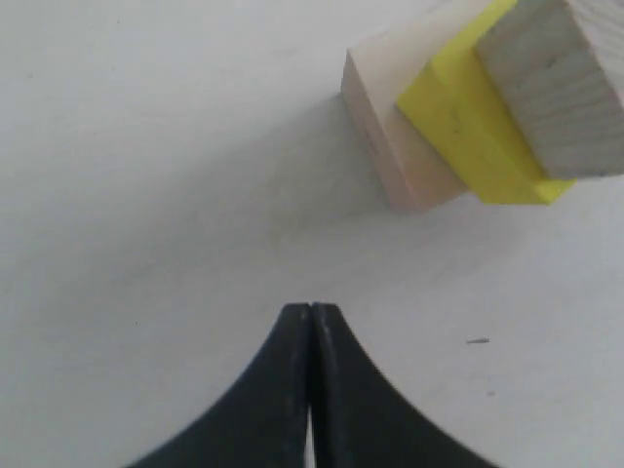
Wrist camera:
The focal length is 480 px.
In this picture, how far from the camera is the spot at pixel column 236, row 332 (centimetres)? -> That's 29.6 cm.
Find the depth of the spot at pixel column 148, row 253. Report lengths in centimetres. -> That's 29.7 cm.
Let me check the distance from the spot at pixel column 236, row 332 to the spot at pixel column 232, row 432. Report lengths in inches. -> Best guess: 9.3 in.
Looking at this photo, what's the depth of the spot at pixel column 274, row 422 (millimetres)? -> Maybe 68 mm.
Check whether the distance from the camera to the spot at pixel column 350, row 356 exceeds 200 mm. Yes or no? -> no
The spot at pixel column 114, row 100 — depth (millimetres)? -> 295 mm.
